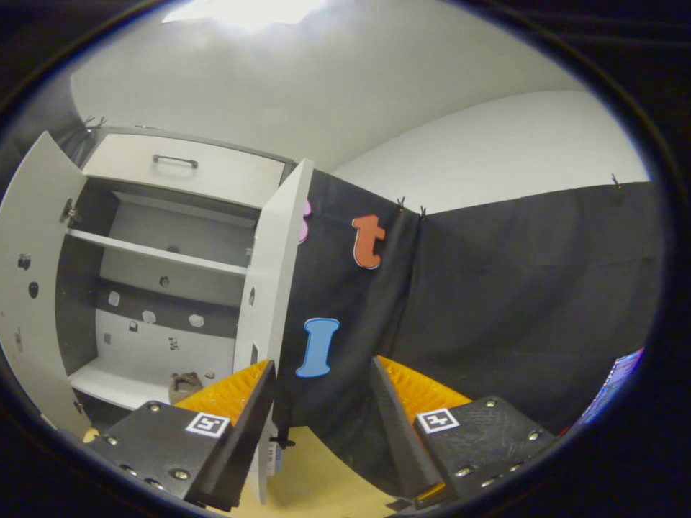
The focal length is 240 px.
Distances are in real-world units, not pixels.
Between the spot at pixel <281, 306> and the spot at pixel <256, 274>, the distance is 14.0 centimeters.
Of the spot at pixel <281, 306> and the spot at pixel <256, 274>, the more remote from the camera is the spot at pixel <256, 274>.
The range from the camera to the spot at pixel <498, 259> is 80.5 centimeters.
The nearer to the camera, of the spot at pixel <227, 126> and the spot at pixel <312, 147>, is the spot at pixel <227, 126>.
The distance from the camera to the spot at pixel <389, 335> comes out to 96.3 centimeters.
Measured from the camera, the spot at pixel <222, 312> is 64.9 centimeters away.
